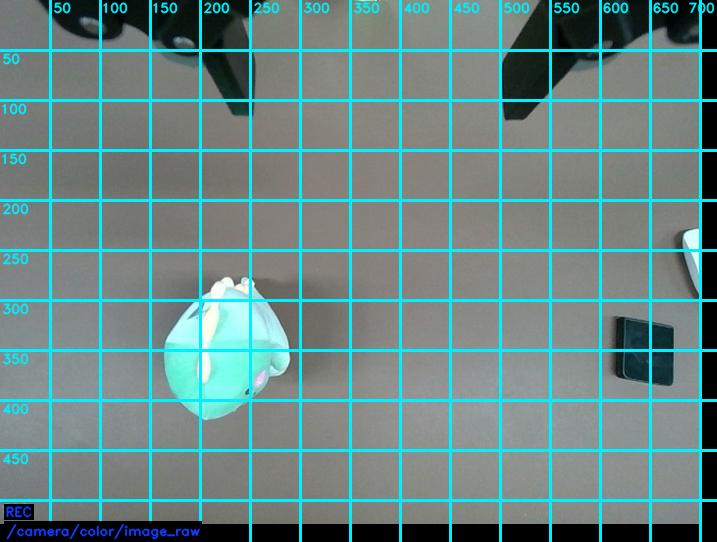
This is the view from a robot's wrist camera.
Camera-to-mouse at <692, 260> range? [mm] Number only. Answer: 616
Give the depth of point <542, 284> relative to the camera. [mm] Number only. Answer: 607
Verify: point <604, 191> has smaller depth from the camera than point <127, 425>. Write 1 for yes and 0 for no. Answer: 0
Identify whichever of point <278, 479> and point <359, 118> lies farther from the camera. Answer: point <359, 118>
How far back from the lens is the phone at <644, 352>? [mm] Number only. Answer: 581
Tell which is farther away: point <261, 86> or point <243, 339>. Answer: point <261, 86>
